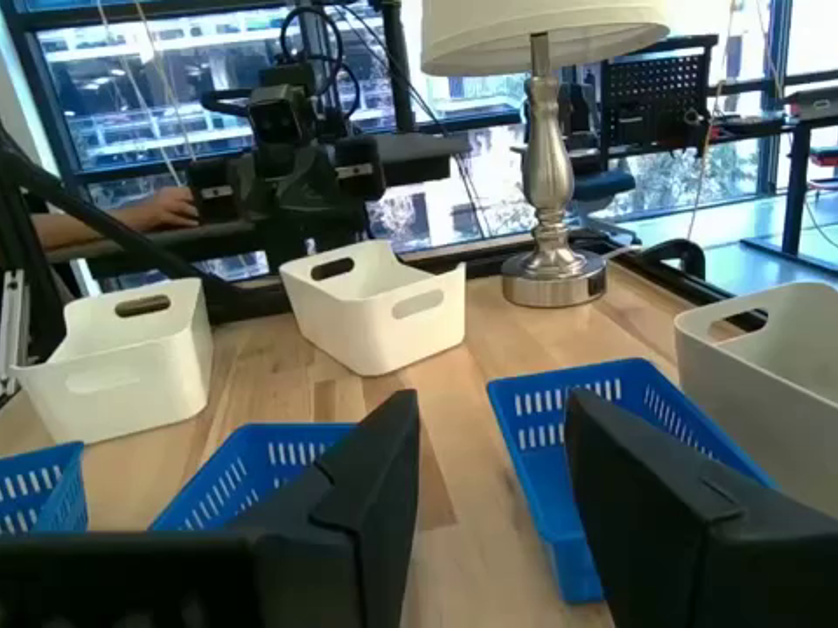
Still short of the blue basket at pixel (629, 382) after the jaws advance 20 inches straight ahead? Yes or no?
No

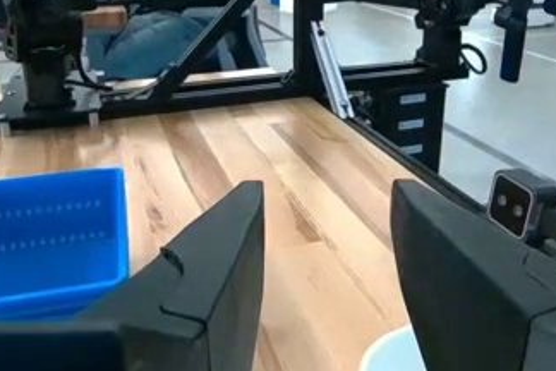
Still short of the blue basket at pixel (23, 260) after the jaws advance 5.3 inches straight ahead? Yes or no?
Yes

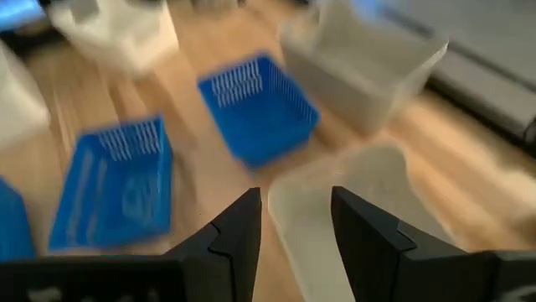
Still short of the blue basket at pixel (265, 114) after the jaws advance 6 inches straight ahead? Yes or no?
Yes

